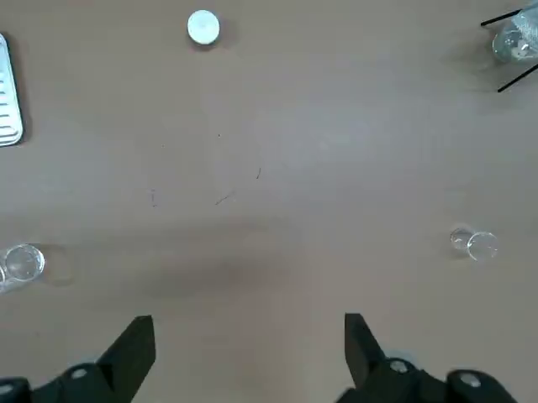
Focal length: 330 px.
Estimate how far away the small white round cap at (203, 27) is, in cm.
54.3
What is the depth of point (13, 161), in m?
0.592
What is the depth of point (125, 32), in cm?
56.7
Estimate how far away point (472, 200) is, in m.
0.583
